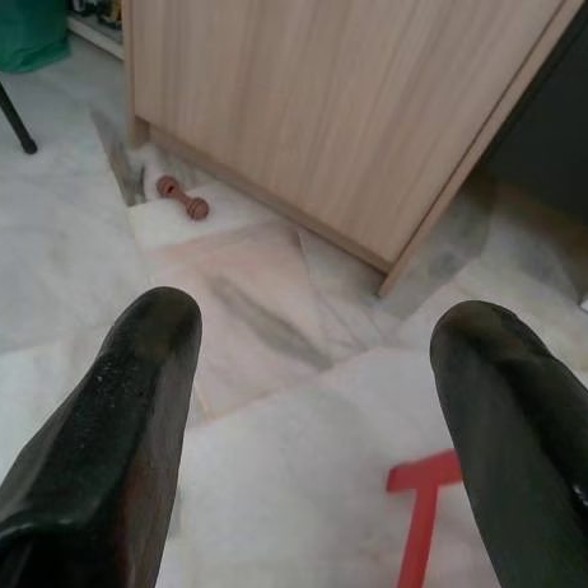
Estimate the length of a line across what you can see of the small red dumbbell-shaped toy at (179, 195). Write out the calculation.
True size ~ 11.0 cm
Opposite edges: (159, 180), (206, 215)
Apparent size = sqrt((206 - 159)**2 + (215 - 180)**2) = 59 px
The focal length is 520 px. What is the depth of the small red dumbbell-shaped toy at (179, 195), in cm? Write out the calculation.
Distance from the camera = focal length * true size / apparent size = 520 * 11.0 / 59 = 96.9 cm
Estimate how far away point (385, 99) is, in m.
0.674
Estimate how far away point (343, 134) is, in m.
0.742
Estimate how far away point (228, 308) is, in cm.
84.9
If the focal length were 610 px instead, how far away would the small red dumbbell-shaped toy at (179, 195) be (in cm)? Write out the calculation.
Distance from the camera = focal length * true size / apparent size = 610 * 11.0 / 59 = 113.7 cm
